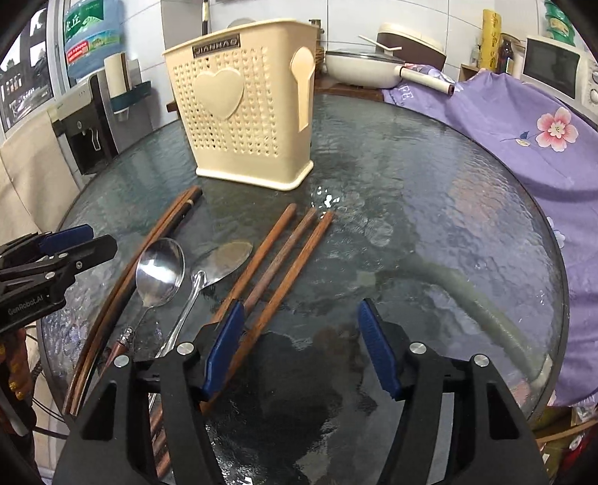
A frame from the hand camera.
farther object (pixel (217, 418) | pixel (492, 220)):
Pixel (492, 220)
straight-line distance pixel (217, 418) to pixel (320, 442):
6 centimetres
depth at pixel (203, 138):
22 centimetres
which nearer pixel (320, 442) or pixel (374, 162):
Pixel (320, 442)
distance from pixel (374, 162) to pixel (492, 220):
16 centimetres
